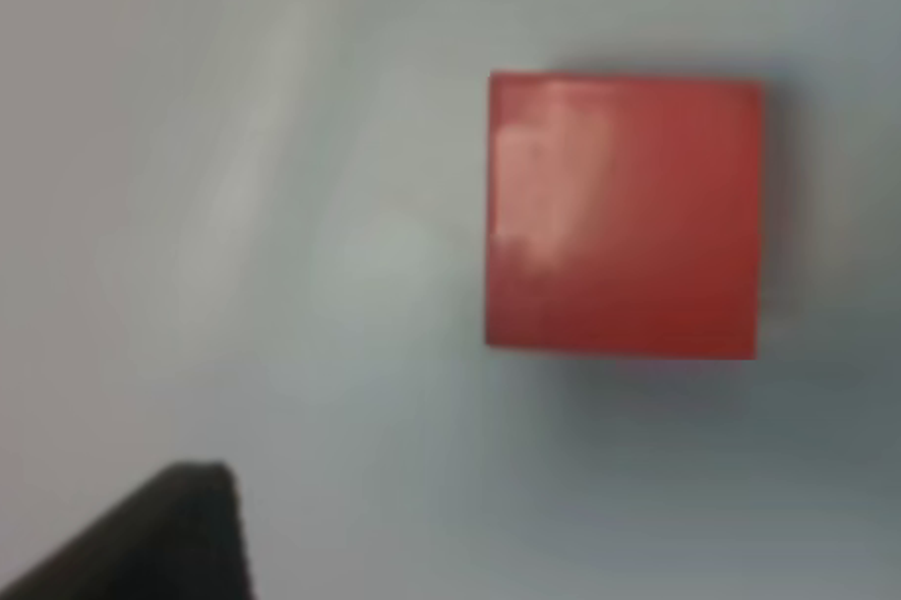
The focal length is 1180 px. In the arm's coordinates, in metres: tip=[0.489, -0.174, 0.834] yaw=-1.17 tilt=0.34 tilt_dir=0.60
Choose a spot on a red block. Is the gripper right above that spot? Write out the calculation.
Red block: at (624, 217)
Going straight down, the gripper lands at: (673, 352)
Offset right in the image ≈ -0.006 m
Offset up in the image ≈ 0.026 m
Image right, in the arm's axes = (cos(yaw), sin(yaw)) = (cos(-1.17), sin(-1.17)) = (0.390, -0.921)
Image up, in the arm's axes = (-sin(yaw), cos(yaw)) = (0.921, 0.390)
Move = offset right × image right + offset up × image up = -0.006 × (0.390, -0.921) + 0.026 × (0.921, 0.390) = (0.022, 0.016) m
Goal = tip + move = (0.489, -0.174) + (0.022, 0.016) = (0.511, -0.158) m
Length of the move = √(0.022² + 0.016²) = 0.027 m
Lined up (within 0.02 m)? 0.027 ≥ 0.02, so no
